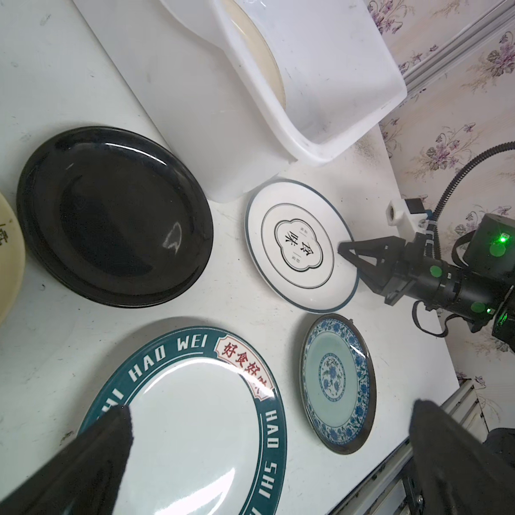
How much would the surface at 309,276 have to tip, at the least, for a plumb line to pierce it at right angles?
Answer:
approx. 3 degrees
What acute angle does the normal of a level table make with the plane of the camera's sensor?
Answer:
approx. 47 degrees
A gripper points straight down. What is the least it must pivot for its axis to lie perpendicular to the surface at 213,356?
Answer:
approx. 26 degrees
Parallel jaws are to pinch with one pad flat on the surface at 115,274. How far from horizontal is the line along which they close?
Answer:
approx. 62 degrees
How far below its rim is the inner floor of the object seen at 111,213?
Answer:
approx. 0.014 m
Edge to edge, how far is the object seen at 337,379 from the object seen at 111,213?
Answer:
approx. 0.158 m
